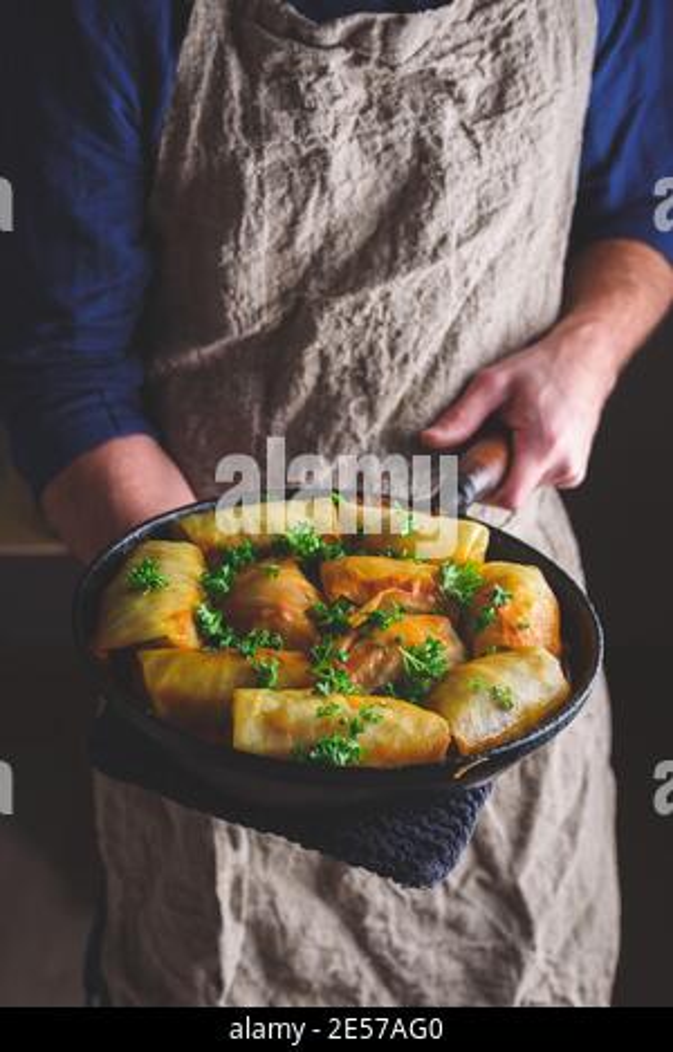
[request] Length of the straight line joining the stuffed cabbage roll located at x=337, y=730 and pixel x=263, y=335? (in cm)
[reply] 39.6 centimeters
[request] pixel x=263, y=335 further from lens than the cast iron pan located at x=294, y=781
(yes/no)
[reply] Yes
[request] What's the z-distance of pixel x=633, y=135 from the camera? (in cm)
[reply] 140.2 centimeters
